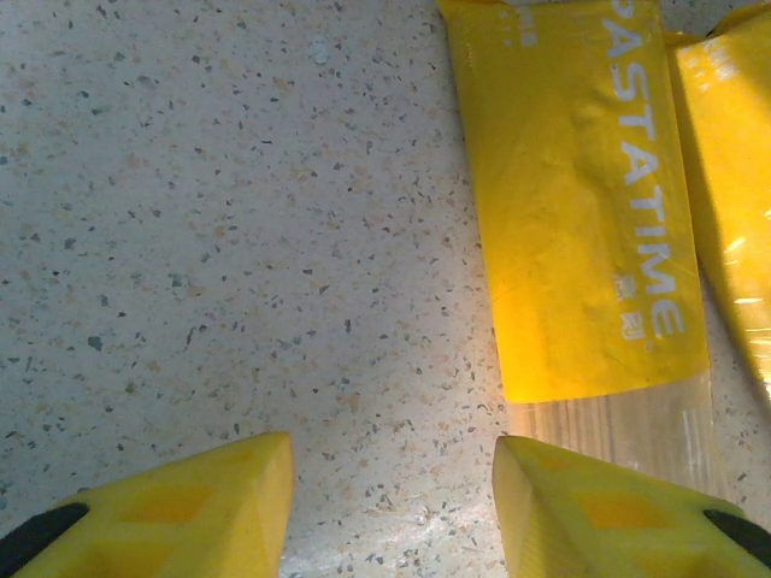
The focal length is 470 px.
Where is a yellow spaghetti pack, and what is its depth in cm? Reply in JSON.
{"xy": [563, 83], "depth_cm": 16.2}
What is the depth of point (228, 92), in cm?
14.9
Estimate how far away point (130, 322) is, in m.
0.133
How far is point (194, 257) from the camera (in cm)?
14.1
